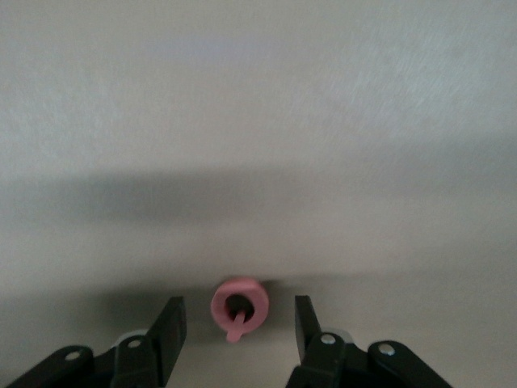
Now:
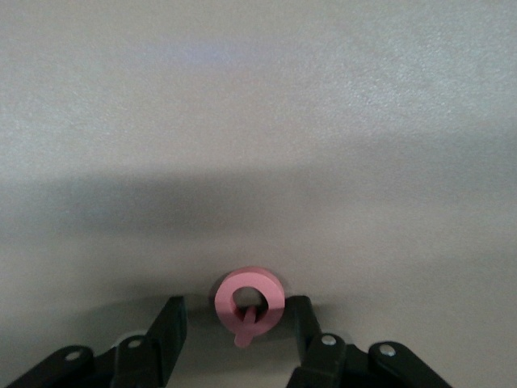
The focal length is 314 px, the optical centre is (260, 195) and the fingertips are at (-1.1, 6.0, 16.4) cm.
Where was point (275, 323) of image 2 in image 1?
[261, 322]
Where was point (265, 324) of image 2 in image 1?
[253, 323]
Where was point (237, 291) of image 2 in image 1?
[231, 293]
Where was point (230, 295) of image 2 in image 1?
[225, 296]
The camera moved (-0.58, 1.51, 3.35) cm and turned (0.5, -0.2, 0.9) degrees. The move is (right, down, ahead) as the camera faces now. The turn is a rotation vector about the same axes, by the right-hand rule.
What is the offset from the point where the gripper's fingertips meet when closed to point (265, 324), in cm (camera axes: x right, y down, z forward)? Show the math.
In image 1: (253, 323)
Lens distortion: small
With the camera's turn undone = (253, 323) rotated by (-0.5, 0.2, -0.9) degrees = (256, 326)
Parallax in x = 256 - 265 = -9 px, too small to triangulate
Estimated depth ≈ 14.6 cm
Right of the camera = (x - centre x) × depth / focal length = (265 - 260) × 14.6 / 314 = 0.2 cm
Down from the camera = (y - centre y) × depth / focal length = (324 - 195) × 14.6 / 314 = 6.0 cm
Offset = (right, down, depth) - fingertips = (0.2, 6.0, 14.6) - (-1.1, 6.0, 16.4) = (1.3, 0.0, -1.8) cm
If I closed now, would that point be between the fingertips? yes
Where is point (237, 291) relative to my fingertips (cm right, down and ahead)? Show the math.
In image 1: (231, 293)
Lens distortion: small
With the camera's turn undone = (231, 293) rotated by (-0.5, 0.2, -0.9) degrees = (234, 296)
Parallax in y = 296 - 291 = 5 px, too small to triangulate
Estimated depth ≈ 15.2 cm
Right of the camera = (x - centre x) × depth / focal length = (237 - 260) × 15.2 / 314 = -1.1 cm
Down from the camera = (y - centre y) × depth / focal length = (291 - 195) × 15.2 / 314 = 4.6 cm
Offset = (right, down, depth) - fingertips = (-1.1, 4.6, 15.2) - (-1.1, 6.0, 16.4) = (0.0, -1.4, -1.2) cm
If I closed now, would that point be between the fingertips? maybe
